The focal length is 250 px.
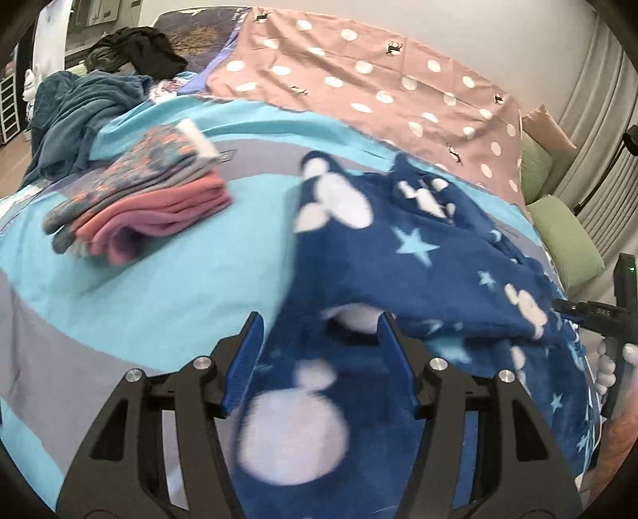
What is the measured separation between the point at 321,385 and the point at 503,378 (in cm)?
10.2

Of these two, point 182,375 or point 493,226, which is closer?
point 182,375

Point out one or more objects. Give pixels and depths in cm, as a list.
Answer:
- pink dotted sheet [379,72]: 78.6 cm
- striped bed cover [159,288]: 19.0 cm
- dark blue fleece garment [418,256]: 20.9 cm

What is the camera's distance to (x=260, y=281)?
19.5 centimetres

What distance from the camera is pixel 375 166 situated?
58.1cm

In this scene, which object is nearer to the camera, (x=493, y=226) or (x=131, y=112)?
(x=493, y=226)

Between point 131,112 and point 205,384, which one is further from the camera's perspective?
point 131,112

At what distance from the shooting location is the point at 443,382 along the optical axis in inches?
2.55

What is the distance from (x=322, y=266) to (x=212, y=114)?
0.53 m

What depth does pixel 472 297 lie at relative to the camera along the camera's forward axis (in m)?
0.19

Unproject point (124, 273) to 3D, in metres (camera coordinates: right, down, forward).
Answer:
(-0.219, 0.021, 0.211)

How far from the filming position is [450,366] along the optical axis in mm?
71

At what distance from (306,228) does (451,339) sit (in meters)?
0.15

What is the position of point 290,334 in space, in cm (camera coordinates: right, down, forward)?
(-1.8, 4.9, 14.6)

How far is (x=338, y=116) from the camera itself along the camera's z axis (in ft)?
2.07

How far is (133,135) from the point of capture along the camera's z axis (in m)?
0.42

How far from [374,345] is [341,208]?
0.388ft

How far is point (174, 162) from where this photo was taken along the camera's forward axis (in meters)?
0.22
